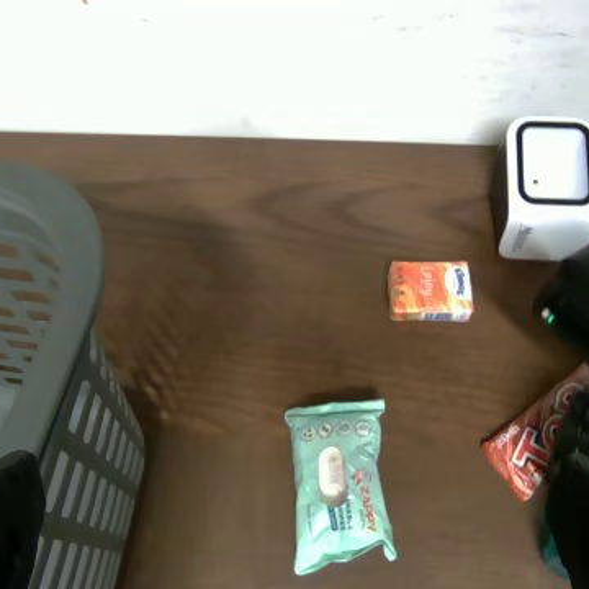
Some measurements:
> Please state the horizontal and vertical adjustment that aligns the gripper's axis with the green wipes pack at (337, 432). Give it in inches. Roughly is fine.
right 2 inches; down 9 inches
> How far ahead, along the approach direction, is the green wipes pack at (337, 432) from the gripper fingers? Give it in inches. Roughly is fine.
10 inches
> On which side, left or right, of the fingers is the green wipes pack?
right
